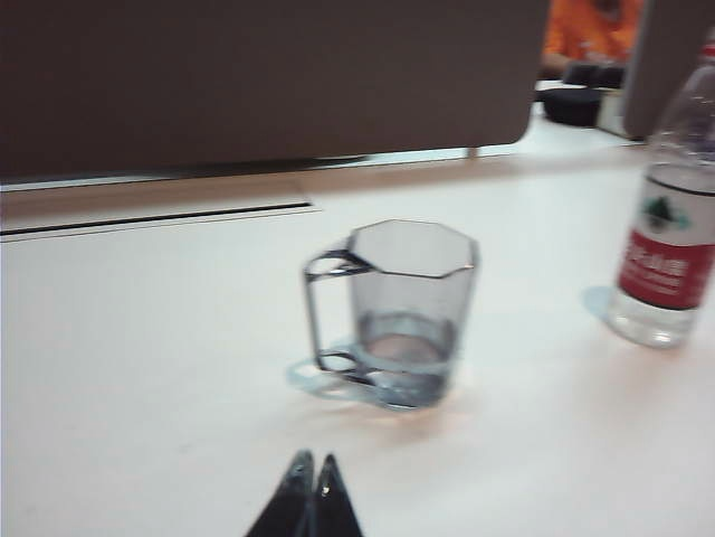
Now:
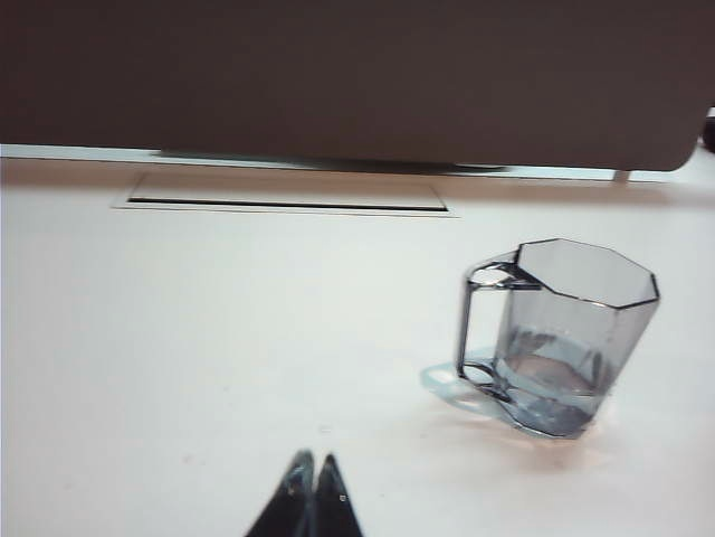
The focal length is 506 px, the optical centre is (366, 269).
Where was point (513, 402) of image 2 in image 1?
[372, 382]
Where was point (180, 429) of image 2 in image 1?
[20, 482]
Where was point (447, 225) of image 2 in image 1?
[311, 219]
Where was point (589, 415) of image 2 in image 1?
[443, 381]
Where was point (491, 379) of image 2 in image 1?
[353, 365]
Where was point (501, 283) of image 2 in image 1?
[335, 270]
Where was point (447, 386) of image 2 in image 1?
[313, 380]
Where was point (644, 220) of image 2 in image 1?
[493, 192]
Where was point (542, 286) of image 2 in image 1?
[370, 268]
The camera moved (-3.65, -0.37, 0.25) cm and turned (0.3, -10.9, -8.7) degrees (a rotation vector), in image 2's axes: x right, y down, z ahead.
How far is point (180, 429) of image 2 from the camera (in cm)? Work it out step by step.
In image 1: (20, 482)
Lens distortion: small
With the camera's turn undone = (20, 482) rotated by (-0.3, 10.9, 8.7) degrees = (121, 420)
Shift in x = 121 − 180 = -59 px
Pixels from centre = 121 − 366 = -245 px
Depth = (focal length × move right − pixels from centre × move ahead) ÷ shift = (506 × (-3.65) − (-245) × 0.25) ÷ (-59) = (-1846.9 − (-61.25)) ÷ (-59) = -1785.65 ÷ (-59) = 30.3 cm
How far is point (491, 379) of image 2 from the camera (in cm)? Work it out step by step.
In image 1: (353, 365)
Lens distortion: small
With the camera's turn undone = (353, 365) rotated by (-0.3, 10.9, 8.7) degrees = (435, 373)
Shift in x = 435 − 491 = -56 px
Pixels from centre = 435 − 366 = 69 px
Depth = (focal length × move right − pixels from centre × move ahead) ÷ shift = (506 × (-3.65) − 69 × 0.25) ÷ (-56) = (-1846.9 − 17.25) ÷ (-56) = -1864.15 ÷ (-56) = 33.3 cm
